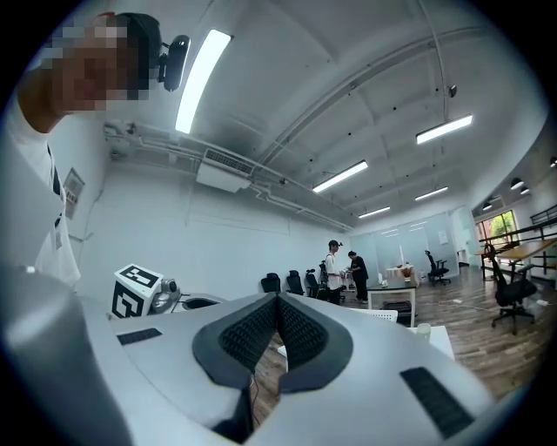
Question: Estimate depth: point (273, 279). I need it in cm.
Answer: 282.0 centimeters

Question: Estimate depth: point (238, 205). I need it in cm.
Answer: 289.3 centimeters

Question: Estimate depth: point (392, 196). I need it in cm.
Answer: 439.8 centimeters

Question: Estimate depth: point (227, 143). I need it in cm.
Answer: 210.7 centimeters

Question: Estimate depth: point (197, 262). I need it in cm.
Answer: 206.4 centimeters

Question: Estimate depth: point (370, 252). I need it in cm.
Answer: 493.5 centimeters

